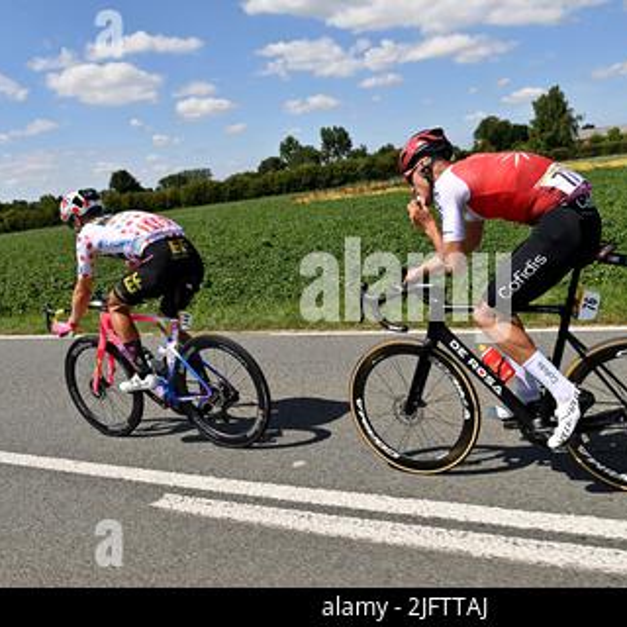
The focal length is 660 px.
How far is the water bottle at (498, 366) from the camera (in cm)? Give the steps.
Edge pixels: (482, 346), (513, 377)
Physical size: about 25.6 cm
Size in the image = sqrt((513 - 482)^2 + (377 - 346)^2) = 44 px
Depth = focal length * physical size / size in the image = 660 * 25.6 / 44 = 384.0 cm
